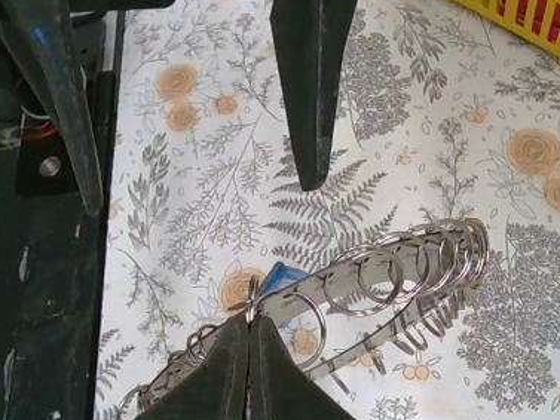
Comparing pixel 259,14 with pixel 528,153, the nearer to the camera is pixel 528,153.
A string stretched from pixel 532,3 to pixel 501,9 would measure 0.042 m.
The estimated distance from pixel 259,14 to pixel 72,223 is 0.256 m.
From the lens, pixel 20,156 is about 0.520 m away.
The camera's distance to pixel 532,3 comes out to 0.442 m.
The z-distance from the camera to pixel 428,27 is 0.513 m.
